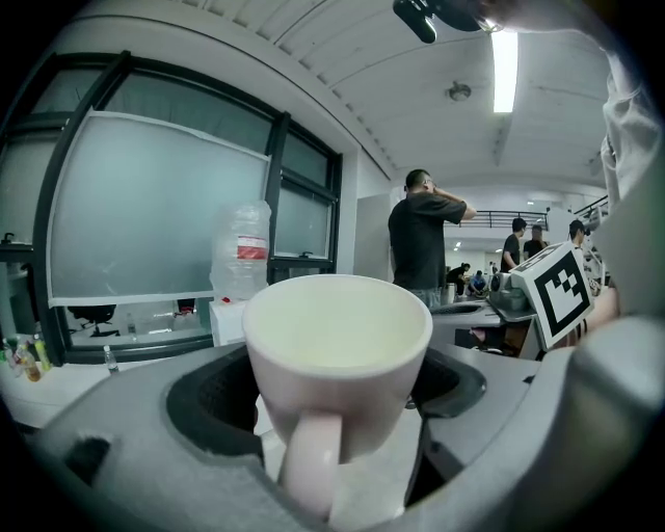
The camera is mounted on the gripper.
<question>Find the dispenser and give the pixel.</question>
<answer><231, 318></answer>
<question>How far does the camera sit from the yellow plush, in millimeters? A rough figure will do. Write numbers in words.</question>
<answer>Yellow plush not visible.</answer>
